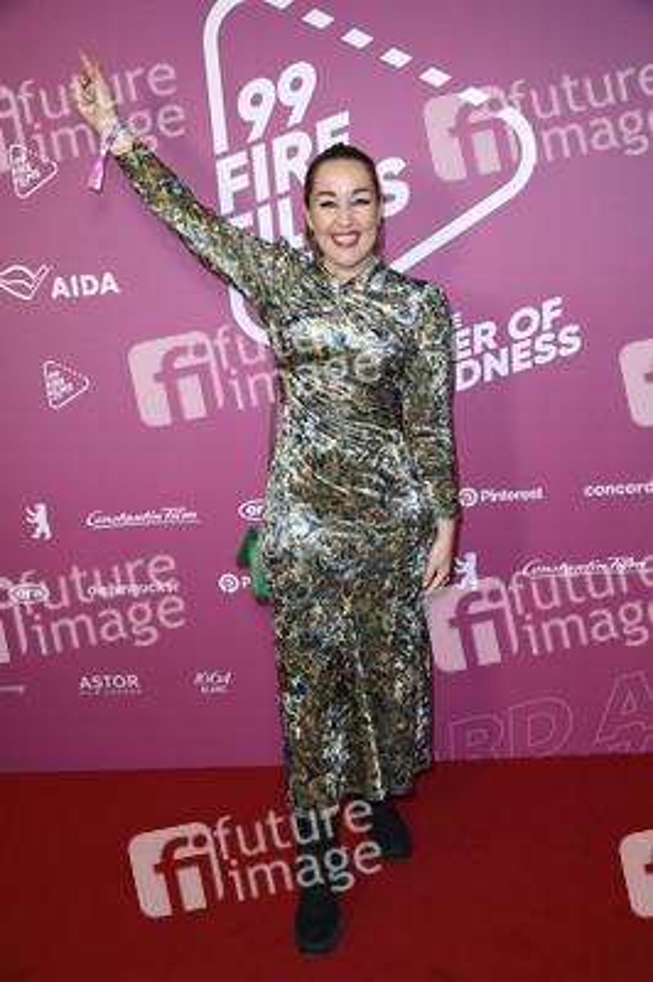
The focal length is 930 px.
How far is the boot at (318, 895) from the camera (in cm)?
204.6
